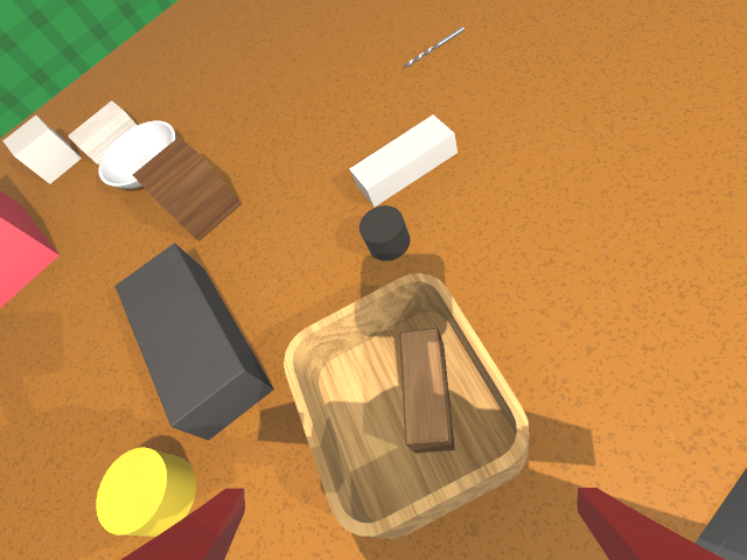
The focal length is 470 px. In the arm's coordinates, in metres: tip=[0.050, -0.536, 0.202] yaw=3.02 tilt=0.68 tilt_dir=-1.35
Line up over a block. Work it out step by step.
Block: at (425, 392)
Spot straight below the gripper: (460, 522)
Error right in the image ≈ -0.009 m
Error up in the image ≈ 0.058 m
Image right, in the arm's axes = (cos(yaw), sin(yaw)) = (cos(3.02), sin(3.02)) = (-0.993, 0.121)
Image up, in the arm's axes = (-sin(yaw), cos(yaw)) = (-0.121, -0.993)
Move = error right * image right + error up * image up = -0.009 * (-0.993, 0.121) + 0.058 * (-0.121, -0.993) = (0.002, -0.059) m
New position = tip + move = (0.050, -0.536) + (0.002, -0.059) = (0.052, -0.595) m
Length of the move = sqrt(0.002^2 + (-0.059)^2) = 0.059 m
Lined up before the move (within 0.02 m)? 0.059 >= 0.02, so no
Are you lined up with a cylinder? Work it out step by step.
Cylinder: at (145, 492)
Spot straight below the gripper: (460, 522)
Error right in the image ≈ -0.170 m
Error up in the image ≈ 0.016 m
Image right, in the arm's axes = (cos(yaw), sin(yaw)) = (cos(3.02), sin(3.02)) = (-0.993, 0.121)
Image up, in the arm's axes = (-sin(yaw), cos(yaw)) = (-0.121, -0.993)
Move = error right * image right + error up * image up = -0.170 * (-0.993, 0.121) + 0.016 * (-0.121, -0.993) = (0.167, -0.036) m
New position = tip + move = (0.050, -0.536) + (0.167, -0.036) = (0.217, -0.572) m
Length of the move = sqrt(0.167^2 + (-0.036)^2) = 0.171 m
Lined up (within 0.02 m)? 0.171 >= 0.02, so no
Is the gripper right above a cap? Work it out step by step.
Cap: at (384, 232)
Spot straight below the gripper: (460, 522)
Error right in the image ≈ -0.031 m
Error up in the image ≈ 0.171 m
Image right, in the arm's axes = (cos(yaw), sin(yaw)) = (cos(3.02), sin(3.02)) = (-0.993, 0.121)
Image up, in the arm's axes = (-sin(yaw), cos(yaw)) = (-0.121, -0.993)
Move = error right * image right + error up * image up = -0.031 * (-0.993, 0.121) + 0.171 * (-0.121, -0.993) = (0.010, -0.174) m
New position = tip + move = (0.050, -0.536) + (0.010, -0.174) = (0.060, -0.710) m
Length of the move = sqrt(0.010^2 + (-0.174)^2) = 0.174 m
Lined up (within 0.02 m)? 0.174 >= 0.02, so no
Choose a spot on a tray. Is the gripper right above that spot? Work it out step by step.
Tray: at (368, 411)
Spot straight below the gripper: (460, 522)
Error right in the image ≈ -0.047 m
Error up in the image ≈ 0.059 m
Image right, in the arm's axes = (cos(yaw), sin(yaw)) = (cos(3.02), sin(3.02)) = (-0.993, 0.121)
Image up, in the arm's axes = (-sin(yaw), cos(yaw)) = (-0.121, -0.993)
Move = error right * image right + error up * image up = -0.047 * (-0.993, 0.121) + 0.059 * (-0.121, -0.993) = (0.040, -0.064) m
New position = tip + move = (0.050, -0.536) + (0.040, -0.064) = (0.090, -0.600) m
Length of the move = sqrt(0.040^2 + (-0.064)^2) = 0.075 m
Lined up (within 0.02 m)? 0.075 >= 0.02, so no
